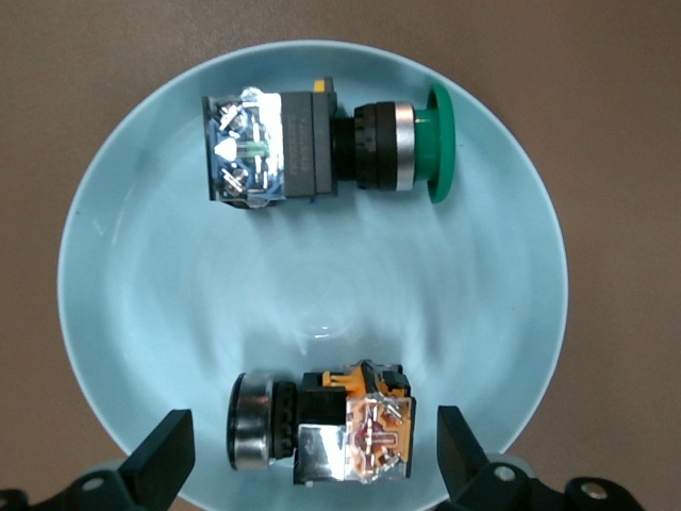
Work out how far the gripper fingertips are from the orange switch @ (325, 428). It's 1.8 centimetres.
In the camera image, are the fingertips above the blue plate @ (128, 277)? No.
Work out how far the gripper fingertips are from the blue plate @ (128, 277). It's 9.4 centimetres.
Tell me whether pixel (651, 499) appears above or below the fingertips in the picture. Pixel (651, 499) appears below the fingertips in the picture.
